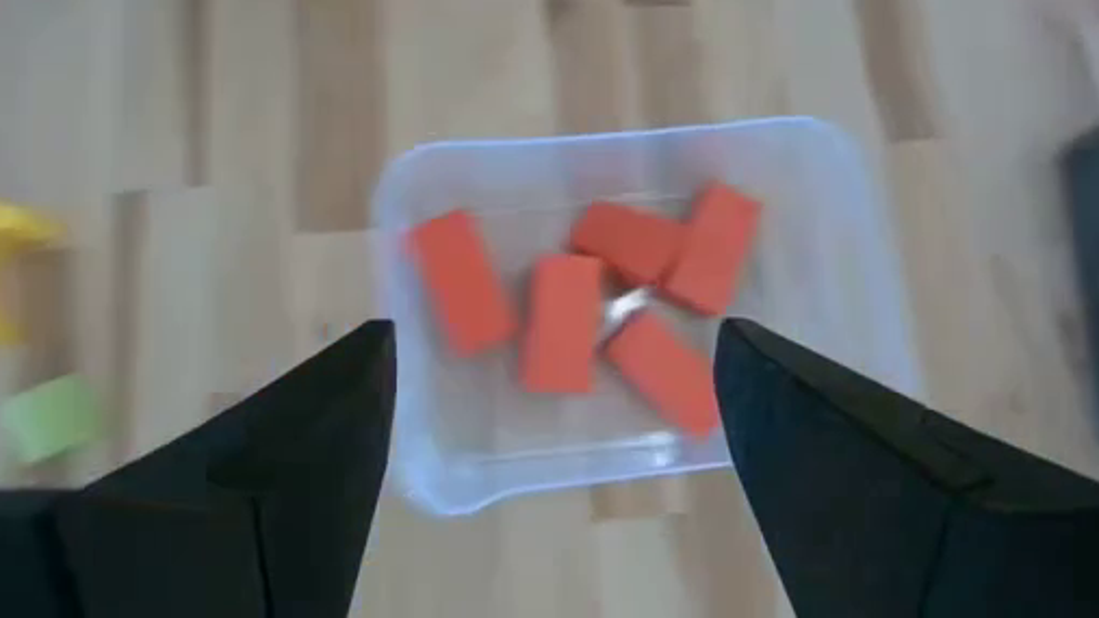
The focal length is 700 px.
Confirm or deny: the small red block @ (722, 228) is wider than 7 cm. Write 1 for yes and 0 for no. 0
I want to know how far the small red block @ (722, 228) is from the camera. (in cm) Answer in a sentence. Measured from the camera, the small red block @ (722, 228) is 33.9 cm away.
Longest side of the small red block @ (722, 228) — how long in cm? Answer in a sentence. The actual length of the small red block @ (722, 228) is close to 6.2 cm.
